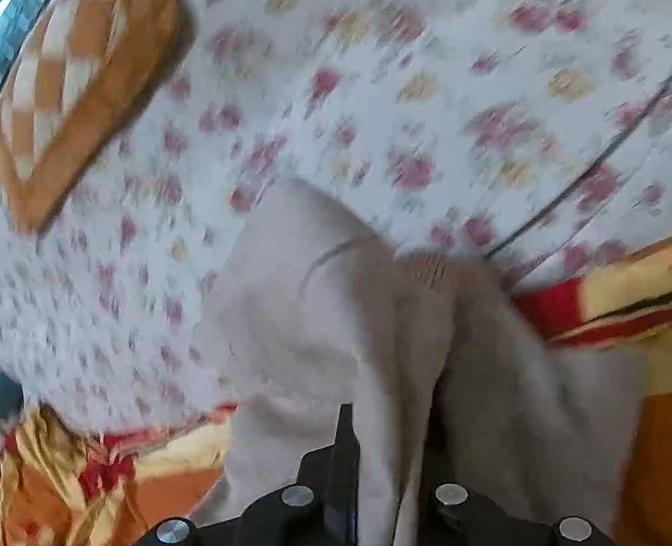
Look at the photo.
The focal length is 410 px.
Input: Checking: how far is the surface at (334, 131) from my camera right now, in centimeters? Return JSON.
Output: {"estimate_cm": 28.3}
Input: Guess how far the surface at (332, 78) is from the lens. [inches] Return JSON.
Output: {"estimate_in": 11.2}
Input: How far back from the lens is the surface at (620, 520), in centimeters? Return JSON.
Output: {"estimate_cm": 11.6}
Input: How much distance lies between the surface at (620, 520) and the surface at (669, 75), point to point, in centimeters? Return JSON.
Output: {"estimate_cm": 25.4}
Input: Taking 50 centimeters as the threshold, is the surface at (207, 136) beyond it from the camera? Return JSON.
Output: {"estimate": false}
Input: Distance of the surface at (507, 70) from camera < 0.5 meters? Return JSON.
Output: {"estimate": true}
